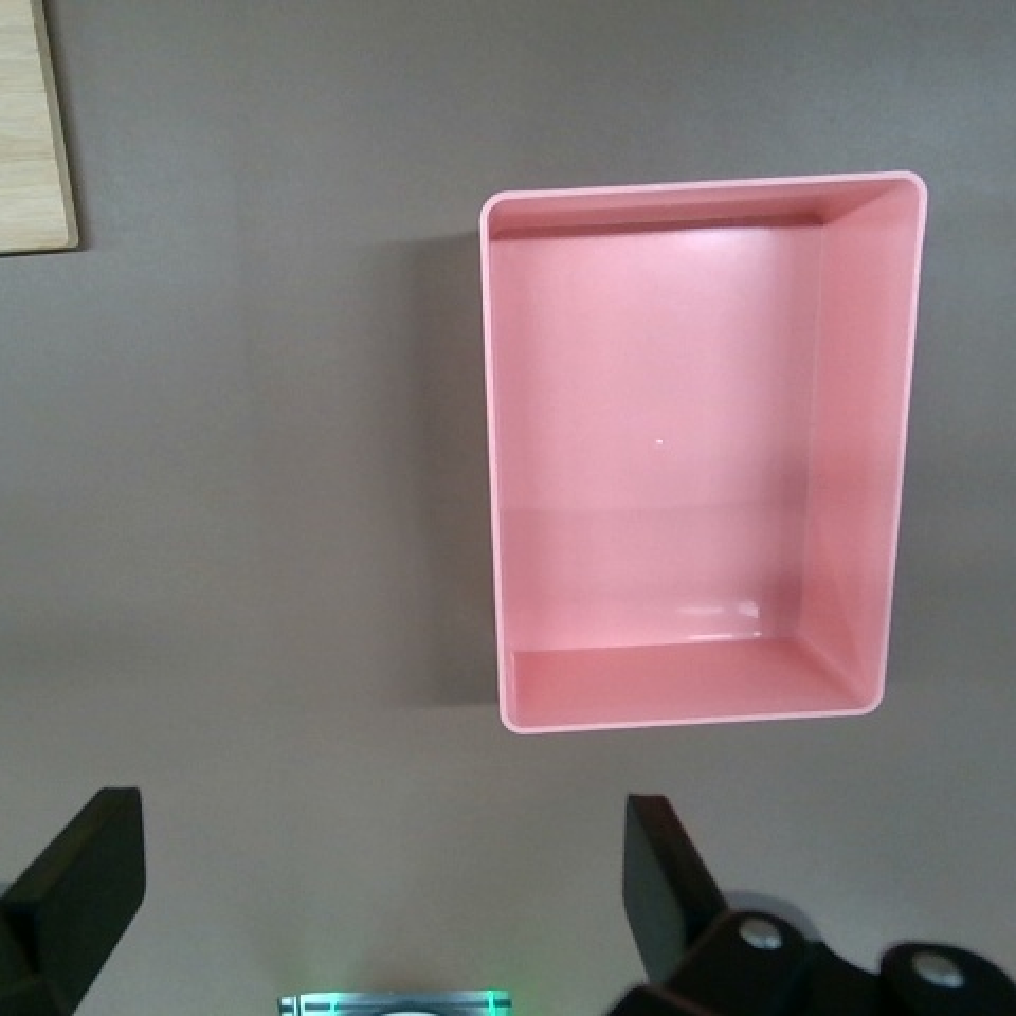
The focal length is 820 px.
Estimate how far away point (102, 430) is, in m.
0.569
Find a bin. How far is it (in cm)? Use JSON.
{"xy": [697, 424], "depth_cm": 56.9}
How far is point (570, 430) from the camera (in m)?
0.569
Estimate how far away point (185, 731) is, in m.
0.627
